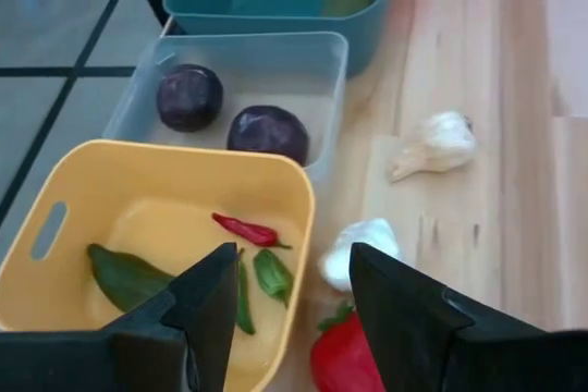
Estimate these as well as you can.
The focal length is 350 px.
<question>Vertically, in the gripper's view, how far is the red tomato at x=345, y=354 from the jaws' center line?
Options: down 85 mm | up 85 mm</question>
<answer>down 85 mm</answer>
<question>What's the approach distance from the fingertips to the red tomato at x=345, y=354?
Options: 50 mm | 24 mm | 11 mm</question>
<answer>50 mm</answer>
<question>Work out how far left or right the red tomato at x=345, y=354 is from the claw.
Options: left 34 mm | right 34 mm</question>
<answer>right 34 mm</answer>
